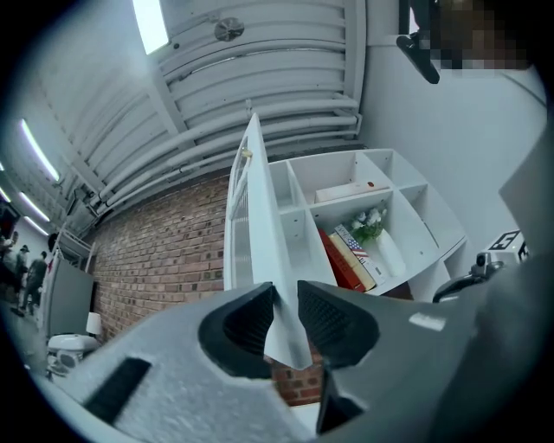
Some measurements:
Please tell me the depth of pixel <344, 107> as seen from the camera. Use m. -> Roughly 0.863 metres from the viewpoint.
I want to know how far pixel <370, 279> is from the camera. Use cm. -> Roughly 35.0 centimetres.
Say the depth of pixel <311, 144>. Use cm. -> 122.7 centimetres from the camera.
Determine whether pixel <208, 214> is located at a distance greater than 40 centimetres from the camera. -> yes
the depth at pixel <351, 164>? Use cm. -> Roughly 68.1 centimetres from the viewpoint.
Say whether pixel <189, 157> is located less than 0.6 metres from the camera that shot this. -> no
